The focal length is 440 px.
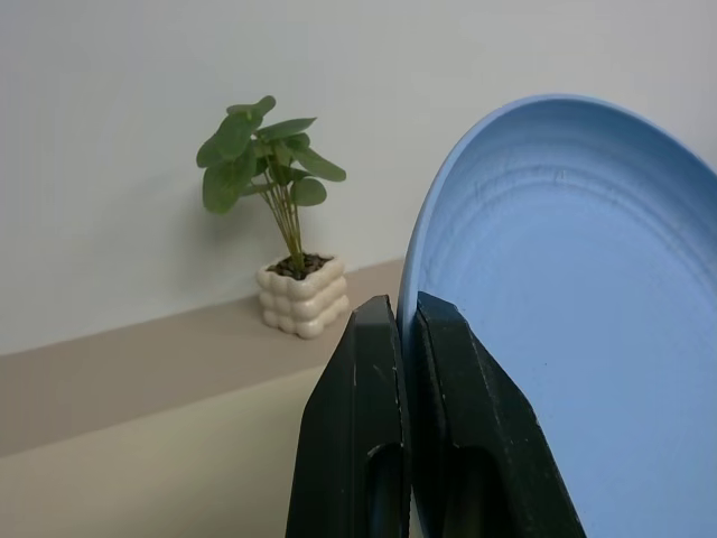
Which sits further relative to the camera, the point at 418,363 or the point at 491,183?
the point at 491,183

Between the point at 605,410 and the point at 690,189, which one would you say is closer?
the point at 605,410

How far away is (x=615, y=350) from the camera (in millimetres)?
146

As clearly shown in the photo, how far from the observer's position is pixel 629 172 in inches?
6.74

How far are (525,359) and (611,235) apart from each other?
2.83 inches

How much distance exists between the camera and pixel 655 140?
0.546 feet

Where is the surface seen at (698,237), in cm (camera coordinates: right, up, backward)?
(13.9, 1.4, -17.9)

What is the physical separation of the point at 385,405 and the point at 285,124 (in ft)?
1.483

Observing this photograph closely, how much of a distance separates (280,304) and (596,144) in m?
0.435

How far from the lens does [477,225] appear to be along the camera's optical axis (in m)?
0.138

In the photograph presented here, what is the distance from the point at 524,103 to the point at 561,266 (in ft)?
0.181

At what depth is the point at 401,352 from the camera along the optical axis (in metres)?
0.082

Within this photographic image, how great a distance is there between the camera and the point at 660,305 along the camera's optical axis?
0.546 feet

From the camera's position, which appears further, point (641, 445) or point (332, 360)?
point (641, 445)

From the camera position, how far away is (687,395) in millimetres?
154

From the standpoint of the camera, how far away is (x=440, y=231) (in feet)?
0.410

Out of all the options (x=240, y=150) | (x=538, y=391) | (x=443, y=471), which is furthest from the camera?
(x=240, y=150)

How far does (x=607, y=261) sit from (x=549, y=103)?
6.1 cm

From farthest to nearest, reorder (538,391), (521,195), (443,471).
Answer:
(521,195)
(538,391)
(443,471)

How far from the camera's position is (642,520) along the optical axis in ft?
0.395

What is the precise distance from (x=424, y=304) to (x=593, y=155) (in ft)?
0.394

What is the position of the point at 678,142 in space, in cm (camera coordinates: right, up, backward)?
(12.2, 4.9, -16.7)

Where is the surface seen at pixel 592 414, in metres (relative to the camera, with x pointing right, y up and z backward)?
(0.069, -0.043, -0.130)
